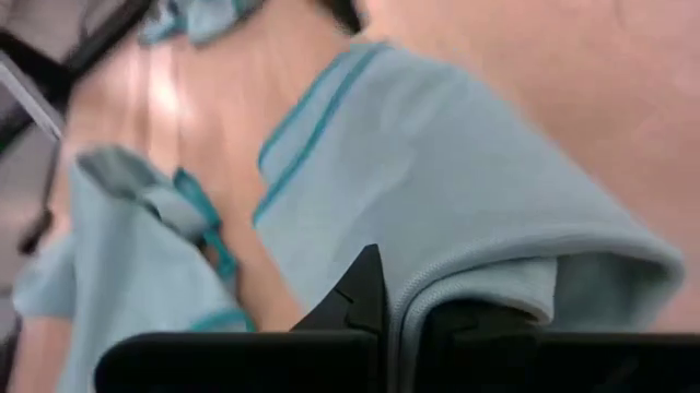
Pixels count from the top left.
Q1. Estimate how far from the lens the spot at (x=676, y=242) is. I need it in centimeters.
A1. about 12.5 centimeters

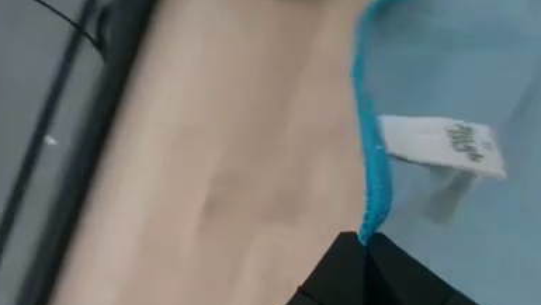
Q2. Estimate how far from the lens the spot at (x=484, y=97) is. I need it in centimeters.
A2. about 29.8 centimeters

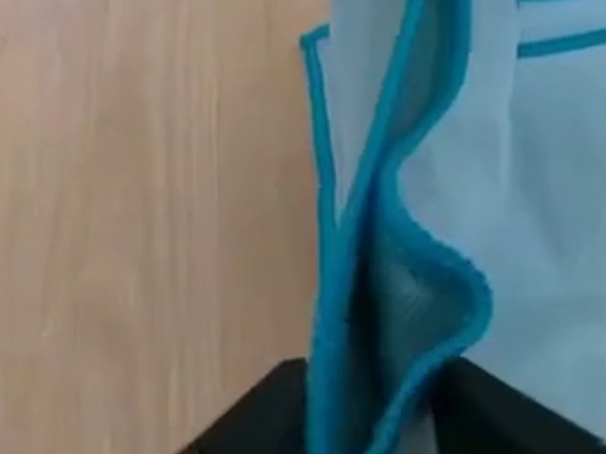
Q3. Estimate how far from the lens the spot at (x=503, y=374) is. I need it in centimeters.
A3. about 17.3 centimeters

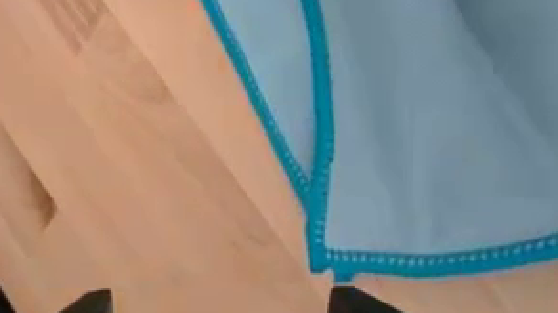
Q4. Estimate how far from the lens the spot at (x=69, y=172) is. I need it in centimeters.
A4. about 25.4 centimeters

